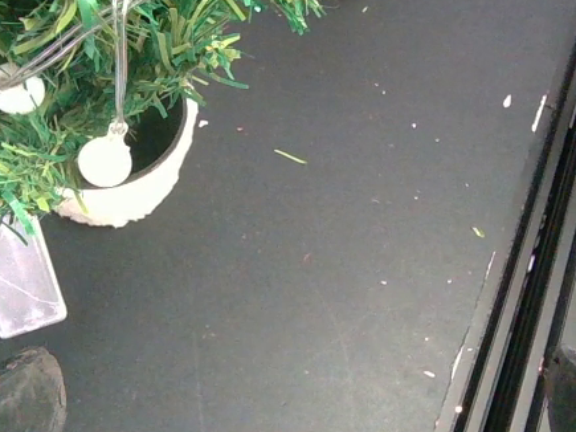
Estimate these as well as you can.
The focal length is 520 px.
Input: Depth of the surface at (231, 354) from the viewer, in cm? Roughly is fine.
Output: I'd say 30 cm.
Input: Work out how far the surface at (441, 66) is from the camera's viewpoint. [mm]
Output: I'd say 426 mm.
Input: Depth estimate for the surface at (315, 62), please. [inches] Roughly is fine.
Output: 16 in, roughly.
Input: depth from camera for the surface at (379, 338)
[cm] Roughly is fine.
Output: I'd say 33 cm.
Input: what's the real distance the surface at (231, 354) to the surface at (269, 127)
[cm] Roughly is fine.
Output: roughly 16 cm
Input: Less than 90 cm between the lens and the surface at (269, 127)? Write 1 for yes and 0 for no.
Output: 1
